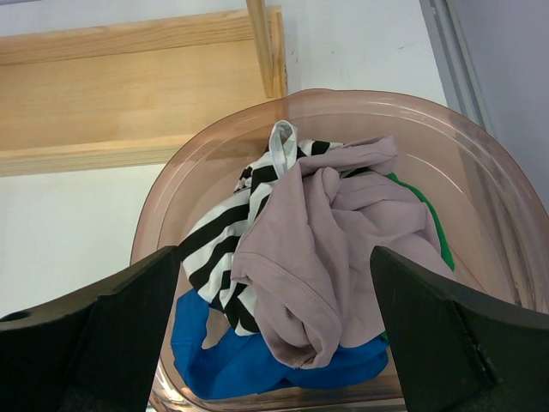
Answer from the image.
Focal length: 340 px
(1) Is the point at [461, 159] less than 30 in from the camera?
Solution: Yes
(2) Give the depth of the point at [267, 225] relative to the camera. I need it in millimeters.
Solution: 324
